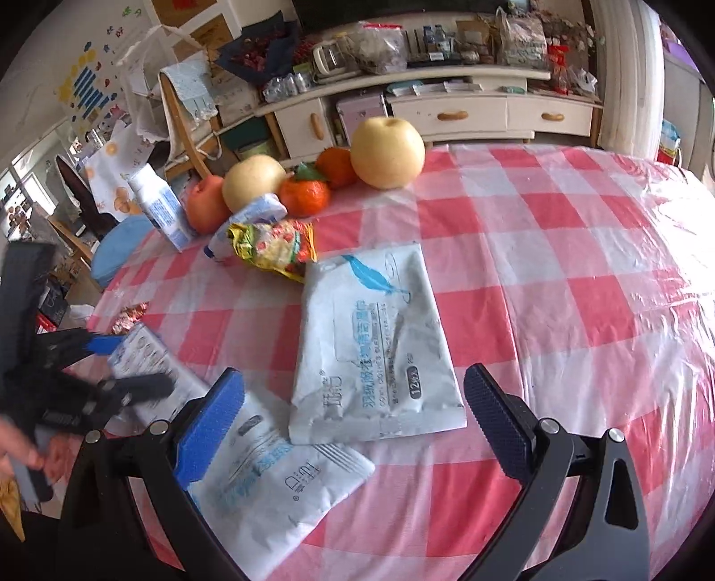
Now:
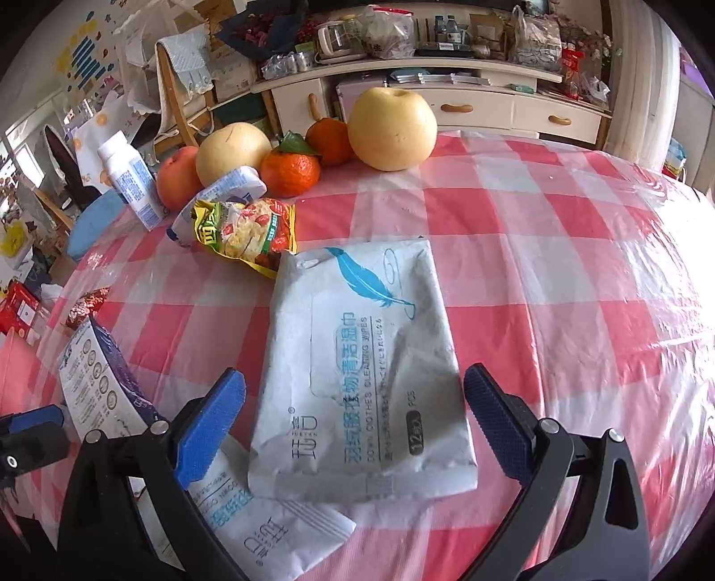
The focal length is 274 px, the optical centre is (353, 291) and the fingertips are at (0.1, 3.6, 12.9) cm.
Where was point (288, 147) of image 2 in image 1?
[302, 176]
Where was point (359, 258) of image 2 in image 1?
[366, 261]
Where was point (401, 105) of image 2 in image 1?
[392, 134]
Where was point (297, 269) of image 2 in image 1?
[320, 271]
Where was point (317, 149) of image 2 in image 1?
[326, 175]
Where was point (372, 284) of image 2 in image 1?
[377, 280]
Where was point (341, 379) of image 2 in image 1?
[358, 348]
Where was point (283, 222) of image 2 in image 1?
[304, 238]
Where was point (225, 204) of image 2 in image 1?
[257, 226]
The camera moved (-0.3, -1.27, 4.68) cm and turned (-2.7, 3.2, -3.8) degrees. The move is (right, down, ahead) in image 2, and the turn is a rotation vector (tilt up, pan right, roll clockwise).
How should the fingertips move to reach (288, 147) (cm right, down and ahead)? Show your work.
Match in image 1: (302, 176)
Lens distortion: too large to triangulate
Estimated depth: about 20.5 cm
Right of the camera: about -5.5 cm
Down from the camera: about -12.2 cm
From the fingertips = (right, down, depth) - fingertips = (-5.5, -12.2, 20.5) - (0.1, 3.6, 12.9) = (-5.6, -15.8, 7.6) cm
Would the fingertips close on that exact spot? no
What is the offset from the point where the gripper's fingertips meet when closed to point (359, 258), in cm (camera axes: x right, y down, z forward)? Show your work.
Match in image 1: (366, 261)
Lens distortion: too large to triangulate
Estimated depth: about 14.6 cm
Right of the camera = (x - centre x) * depth / focal length = (359 - 353) * 14.6 / 274 = 0.3 cm
Down from the camera = (y - centre y) * depth / focal length = (258 - 291) * 14.6 / 274 = -1.8 cm
From the fingertips = (right, down, depth) - fingertips = (0.3, -1.8, 14.6) - (0.1, 3.6, 12.9) = (0.2, -5.4, 1.7) cm
Would the fingertips close on that exact spot? no
